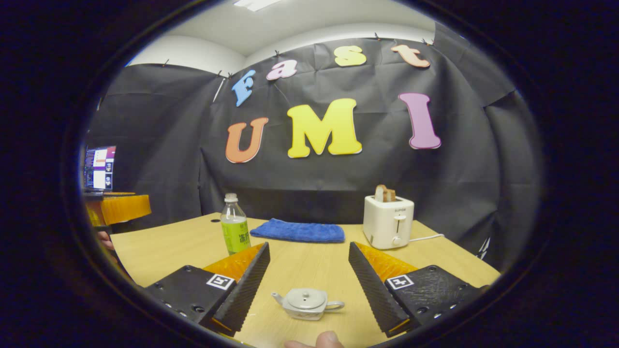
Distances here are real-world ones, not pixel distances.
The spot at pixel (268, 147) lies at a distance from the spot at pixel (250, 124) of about 9 inches.
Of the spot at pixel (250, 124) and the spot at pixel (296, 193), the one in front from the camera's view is the spot at pixel (296, 193).
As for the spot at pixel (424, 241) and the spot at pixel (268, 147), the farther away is the spot at pixel (268, 147).
